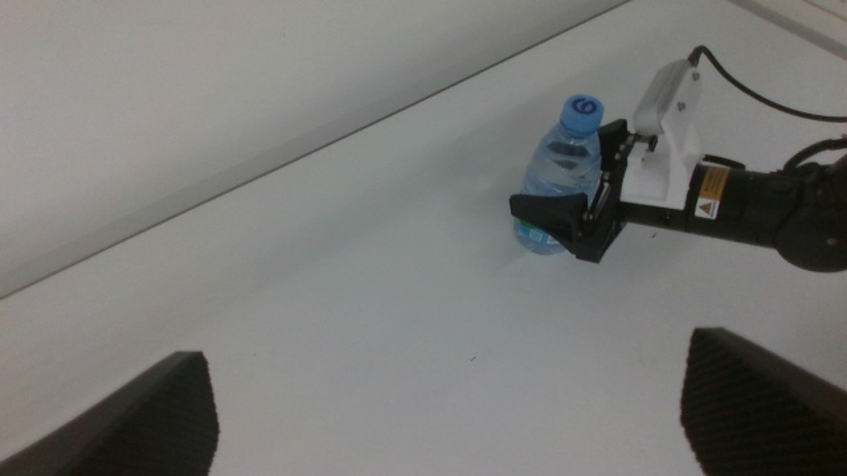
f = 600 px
Is there a bottle in view?
Answer: Yes
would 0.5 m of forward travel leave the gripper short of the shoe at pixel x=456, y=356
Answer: No shoe in view, so I can't say.
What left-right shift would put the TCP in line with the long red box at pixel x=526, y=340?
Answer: I don't see any long red box in this image.
